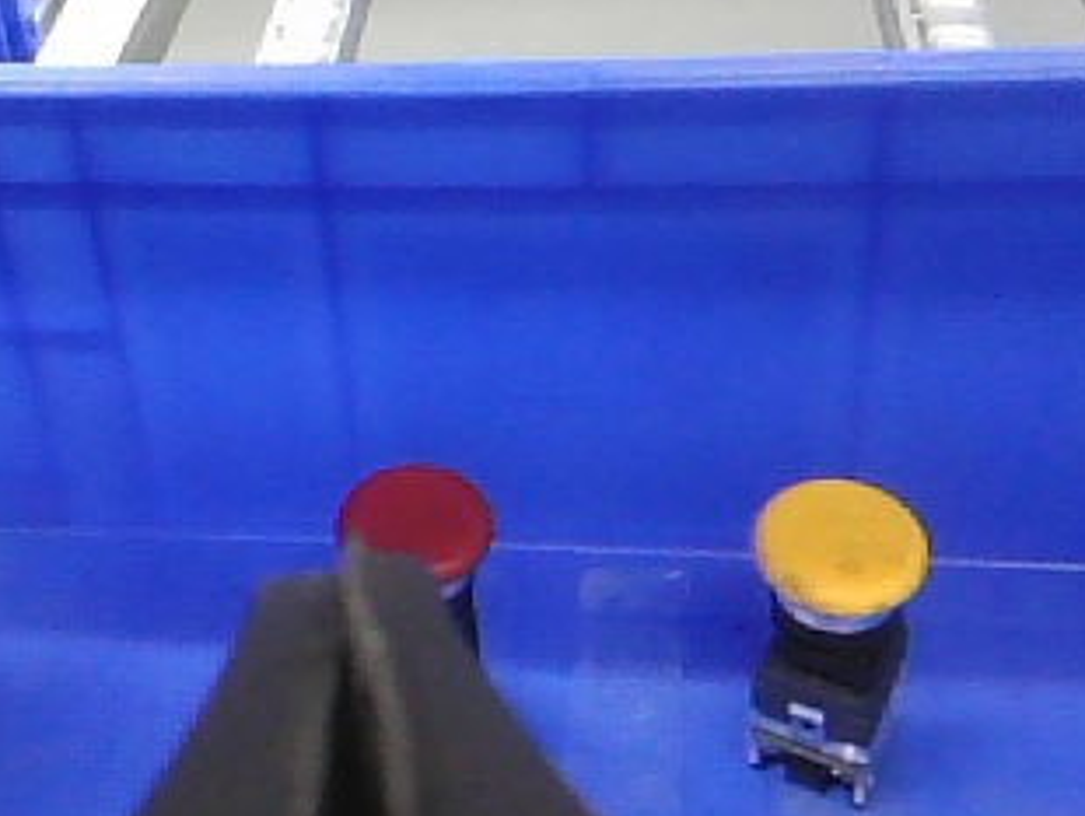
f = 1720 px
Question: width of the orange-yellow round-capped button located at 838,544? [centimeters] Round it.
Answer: Approx. 4cm.

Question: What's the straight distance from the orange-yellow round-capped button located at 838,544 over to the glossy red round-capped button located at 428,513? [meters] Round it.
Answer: Approx. 0.10m.

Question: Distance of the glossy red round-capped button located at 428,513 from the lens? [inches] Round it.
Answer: Approx. 17in.

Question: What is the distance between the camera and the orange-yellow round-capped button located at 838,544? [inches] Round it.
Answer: Approx. 16in.

